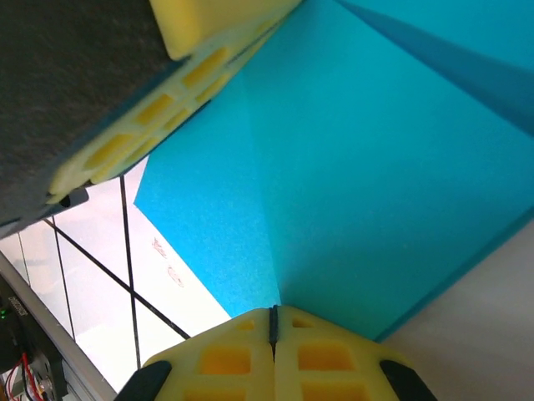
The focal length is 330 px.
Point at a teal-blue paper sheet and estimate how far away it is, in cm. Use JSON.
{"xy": [345, 180], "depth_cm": 7.4}
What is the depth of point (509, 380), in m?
0.063
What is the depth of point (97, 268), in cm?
18.9
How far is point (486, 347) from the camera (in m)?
0.064
